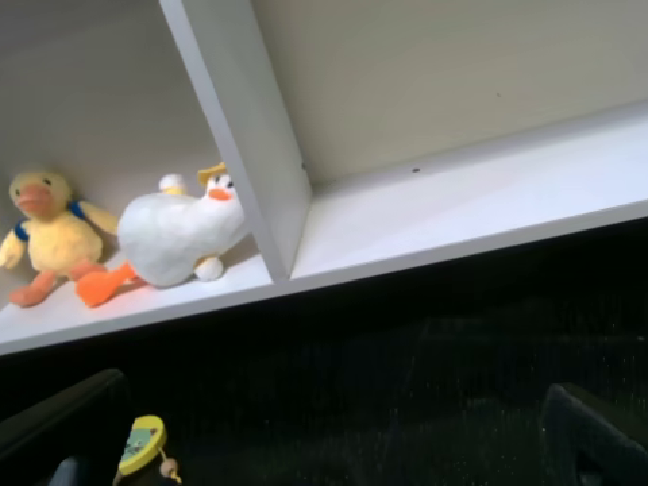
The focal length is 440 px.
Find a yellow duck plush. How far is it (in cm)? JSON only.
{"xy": [61, 236], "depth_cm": 42.7}
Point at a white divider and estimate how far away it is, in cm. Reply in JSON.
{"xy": [213, 24], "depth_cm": 28.3}
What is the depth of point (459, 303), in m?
0.381
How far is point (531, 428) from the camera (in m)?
0.262
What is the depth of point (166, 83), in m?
0.410
